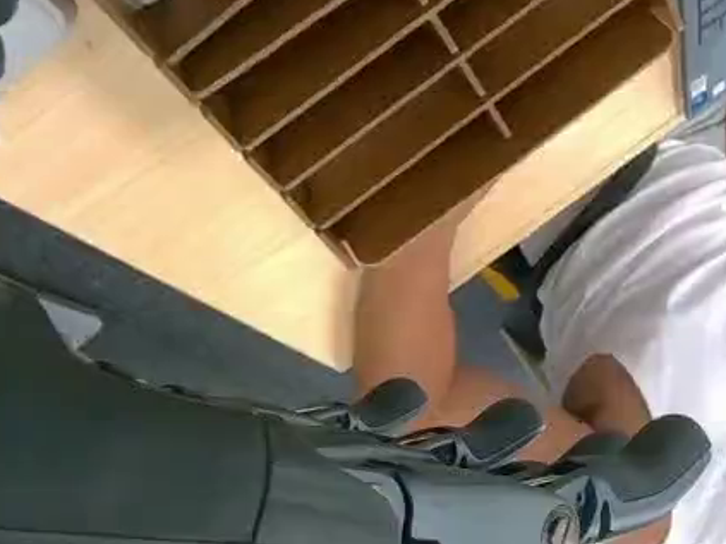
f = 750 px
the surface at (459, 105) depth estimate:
0.348 meters
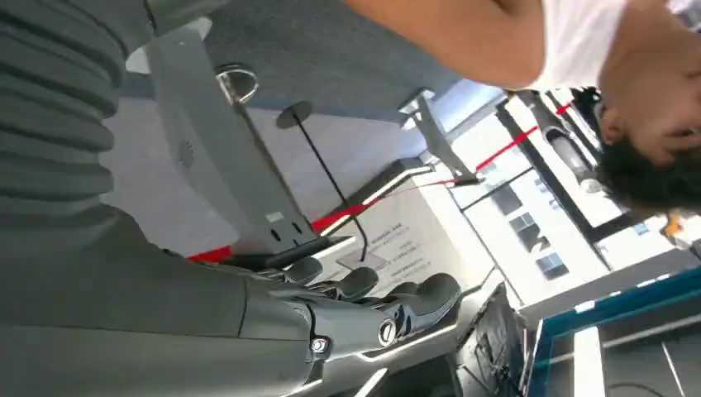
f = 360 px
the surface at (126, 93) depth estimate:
1.622 meters
